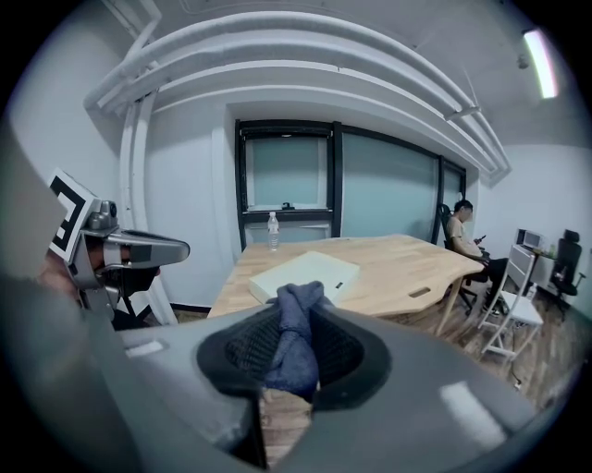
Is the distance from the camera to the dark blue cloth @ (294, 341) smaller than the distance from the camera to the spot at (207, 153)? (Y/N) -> Y.
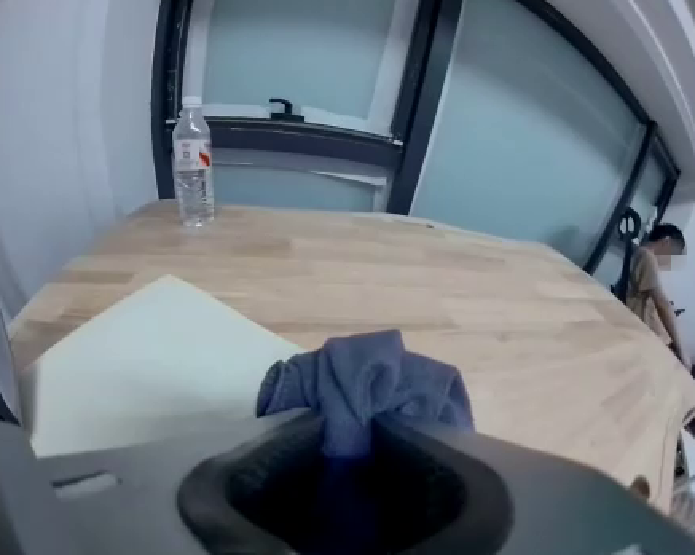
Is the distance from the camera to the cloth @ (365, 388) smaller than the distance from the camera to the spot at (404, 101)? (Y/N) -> Y.
